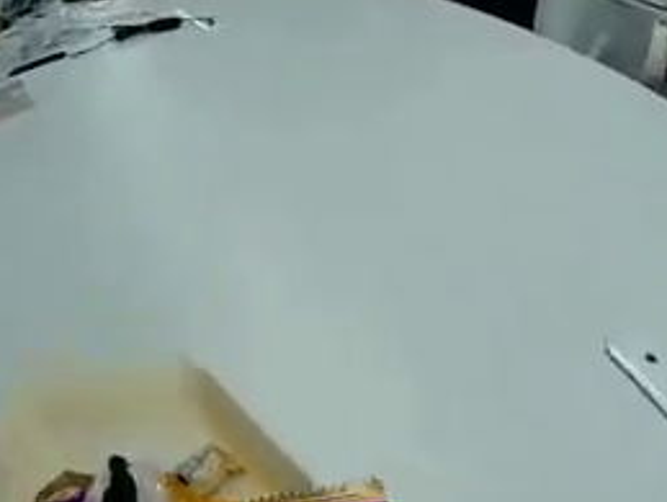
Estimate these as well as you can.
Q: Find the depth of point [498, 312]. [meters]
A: 0.374 meters
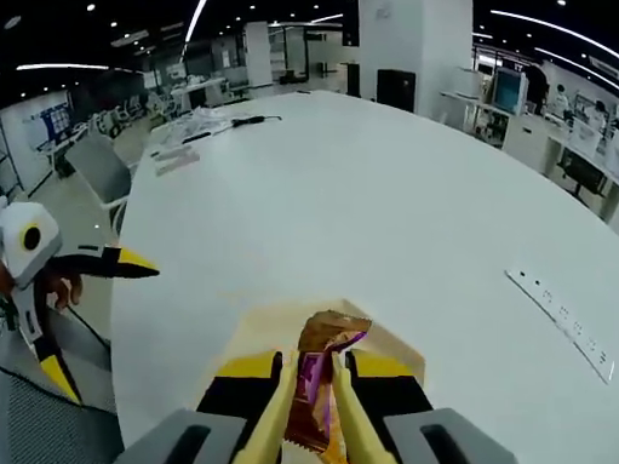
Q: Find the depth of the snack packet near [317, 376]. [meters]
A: 0.102 meters
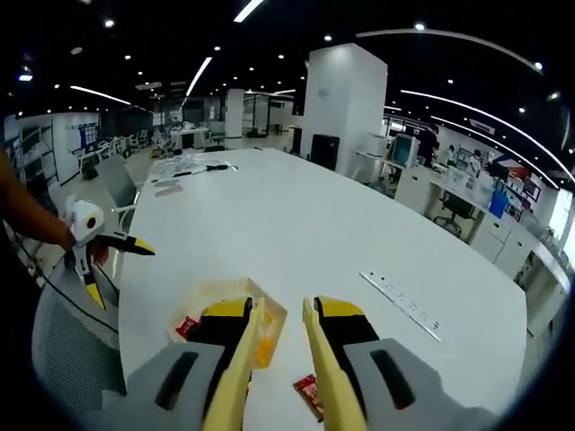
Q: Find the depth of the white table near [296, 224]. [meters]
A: 0.635 meters
